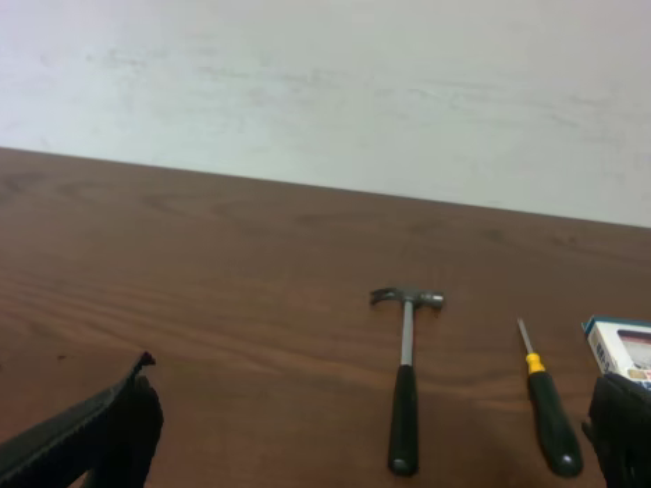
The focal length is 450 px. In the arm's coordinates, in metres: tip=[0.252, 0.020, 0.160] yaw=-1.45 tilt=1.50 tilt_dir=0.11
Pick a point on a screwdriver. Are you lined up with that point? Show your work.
Screwdriver: pixel (558, 440)
Spot straight below the gripper: below the image
Error right in the image ≈ 0.126 m
Error up in the image ≈ 0.124 m
Image right, in the arm's axes = (cos(yaw), sin(yaw)) = (cos(-1.45), sin(-1.45)) = (0.121, -0.993)
Image up, in the arm's axes = (-sin(yaw), cos(yaw)) = (0.993, 0.121)
Move = error right × image right + error up × image up = 0.126 × (0.121, -0.993) + 0.124 × (0.993, 0.121) = (0.138, -0.110) m
New position = tip + move = (0.252, 0.020) + (0.138, -0.110) = (0.390, -0.090) m
Distance to move = √(0.138² + (-0.110)²) = 0.176 m
Lined up (within 0.02 m)? 0.176 ≥ 0.02, so no
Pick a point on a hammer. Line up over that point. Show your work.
Hammer: pixel (416, 298)
Spot straight below the gripper: below the image
Error right in the image ≈ 0.049 m
Error up in the image ≈ 0.272 m
Image right, in the arm's axes = (cos(yaw), sin(yaw)) = (cos(-1.45), sin(-1.45)) = (0.121, -0.993)
Image up, in the arm's axes = (-sin(yaw), cos(yaw)) = (0.993, 0.121)
Move = error right × image right + error up × image up = 0.049 × (0.121, -0.993) + 0.272 × (0.993, 0.121) = (0.276, -0.016) m
New position = tip + move = (0.252, 0.020) + (0.276, -0.016) = (0.528, 0.004) m
Distance to move = √(0.276² + (-0.016)²) = 0.276 m
Already lined up (within 0.02 m)? 0.276 ≥ 0.02, so no
